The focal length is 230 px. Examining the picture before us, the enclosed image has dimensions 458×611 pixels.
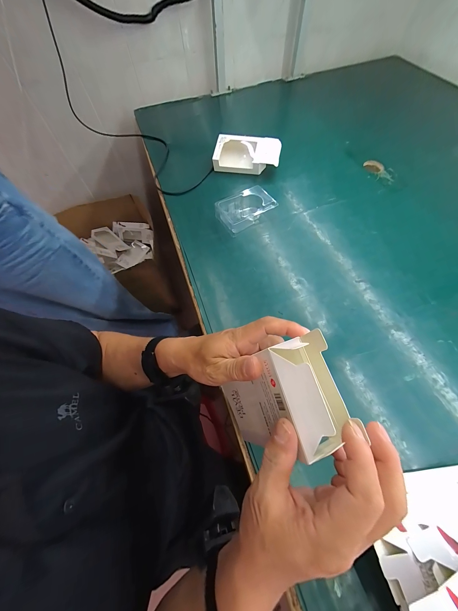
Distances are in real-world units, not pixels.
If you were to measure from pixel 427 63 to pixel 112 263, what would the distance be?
1.829 metres

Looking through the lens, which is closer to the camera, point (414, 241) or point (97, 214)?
point (414, 241)

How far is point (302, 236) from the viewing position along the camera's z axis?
547 mm

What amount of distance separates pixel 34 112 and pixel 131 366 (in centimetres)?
123.2

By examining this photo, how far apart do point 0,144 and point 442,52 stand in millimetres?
2032

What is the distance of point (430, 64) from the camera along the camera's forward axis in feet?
3.570

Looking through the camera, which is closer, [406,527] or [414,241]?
[406,527]

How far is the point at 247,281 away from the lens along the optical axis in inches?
19.54

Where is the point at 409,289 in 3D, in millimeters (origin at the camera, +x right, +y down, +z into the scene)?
(375, -33, 473)

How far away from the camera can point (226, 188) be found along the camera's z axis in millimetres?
644

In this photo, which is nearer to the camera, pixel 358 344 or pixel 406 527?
pixel 406 527

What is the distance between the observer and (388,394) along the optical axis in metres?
0.372

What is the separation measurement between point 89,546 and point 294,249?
546mm

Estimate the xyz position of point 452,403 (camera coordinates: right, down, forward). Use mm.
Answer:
(357, 156, 362)

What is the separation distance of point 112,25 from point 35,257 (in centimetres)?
78.2

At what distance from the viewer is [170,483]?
0.362 m

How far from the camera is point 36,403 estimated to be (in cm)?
20.5

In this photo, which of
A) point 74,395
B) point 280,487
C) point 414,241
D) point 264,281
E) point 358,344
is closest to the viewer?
point 280,487

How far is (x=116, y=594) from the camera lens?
0.204 metres

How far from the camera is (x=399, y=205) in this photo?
1.962 ft

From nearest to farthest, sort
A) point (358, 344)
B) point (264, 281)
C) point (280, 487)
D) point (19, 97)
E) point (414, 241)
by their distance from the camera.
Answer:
point (280, 487), point (358, 344), point (264, 281), point (414, 241), point (19, 97)

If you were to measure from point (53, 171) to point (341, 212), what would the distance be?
130.1 cm

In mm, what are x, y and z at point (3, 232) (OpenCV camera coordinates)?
(-428, -138, 431)
